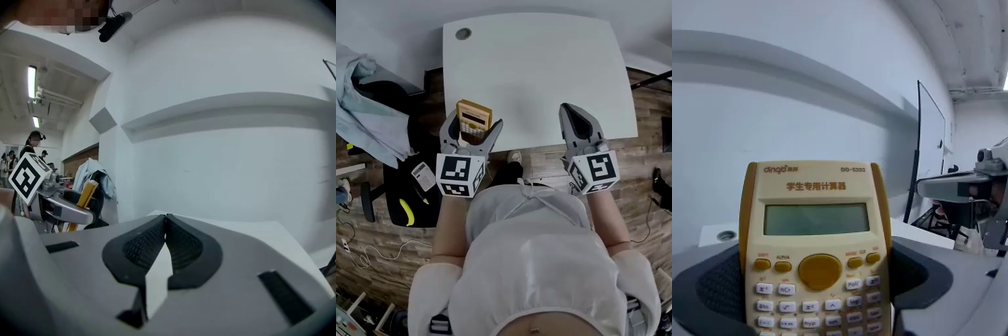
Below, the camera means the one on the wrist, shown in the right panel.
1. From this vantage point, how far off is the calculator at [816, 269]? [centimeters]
Roughly 6.0 cm from the viewpoint.
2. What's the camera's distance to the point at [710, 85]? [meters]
0.384 m, roughly.
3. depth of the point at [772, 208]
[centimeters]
The point at [772, 208] sits about 6.8 cm away.
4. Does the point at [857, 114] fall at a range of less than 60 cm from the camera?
no
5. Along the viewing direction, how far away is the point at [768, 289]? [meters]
0.050 m, roughly.
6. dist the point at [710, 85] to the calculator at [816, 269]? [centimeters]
I'd say 73.5 cm.
